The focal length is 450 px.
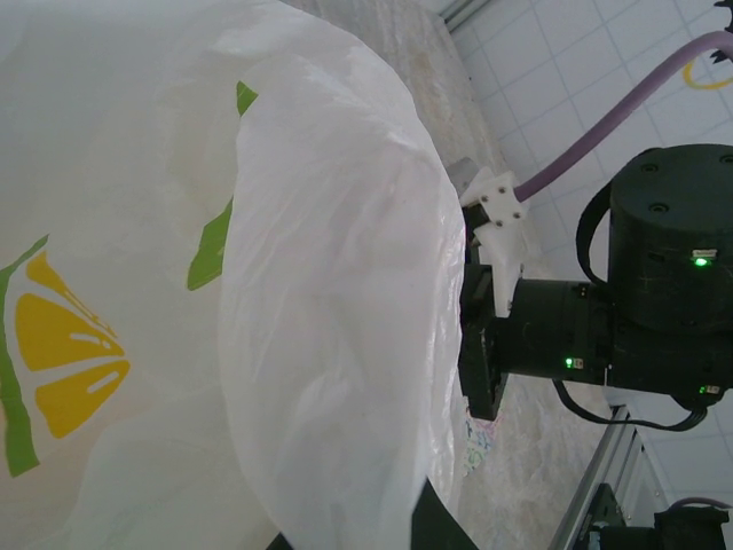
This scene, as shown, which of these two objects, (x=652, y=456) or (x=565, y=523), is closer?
(x=565, y=523)

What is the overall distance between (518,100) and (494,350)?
63.8 cm

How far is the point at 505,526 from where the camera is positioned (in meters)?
0.408

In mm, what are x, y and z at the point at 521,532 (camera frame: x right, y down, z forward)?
(149, 243, 424)

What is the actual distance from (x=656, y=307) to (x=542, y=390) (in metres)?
0.396

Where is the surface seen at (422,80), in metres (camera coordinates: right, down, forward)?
(0.077, -0.265, 0.604)

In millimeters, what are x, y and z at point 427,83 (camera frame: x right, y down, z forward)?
(86, -266, 614)

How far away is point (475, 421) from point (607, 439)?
0.346 m

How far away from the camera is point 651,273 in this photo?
177 millimetres

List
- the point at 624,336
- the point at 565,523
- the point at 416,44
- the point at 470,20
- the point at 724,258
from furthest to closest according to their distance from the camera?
the point at 470,20 > the point at 416,44 > the point at 565,523 > the point at 624,336 > the point at 724,258

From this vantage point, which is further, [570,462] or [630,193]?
[570,462]

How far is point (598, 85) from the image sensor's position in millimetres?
679

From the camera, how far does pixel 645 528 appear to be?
0.468 metres

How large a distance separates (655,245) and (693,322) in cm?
4.6

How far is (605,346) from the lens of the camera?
22.3 cm

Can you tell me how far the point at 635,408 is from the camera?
74.1 cm

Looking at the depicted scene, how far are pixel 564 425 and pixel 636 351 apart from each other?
39.7cm

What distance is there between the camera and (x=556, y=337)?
233mm

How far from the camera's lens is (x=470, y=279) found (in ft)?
0.820

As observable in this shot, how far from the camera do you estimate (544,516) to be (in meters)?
0.461

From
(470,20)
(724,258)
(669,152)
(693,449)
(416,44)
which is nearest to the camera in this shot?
(724,258)

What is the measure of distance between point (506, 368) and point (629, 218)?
11.3 centimetres
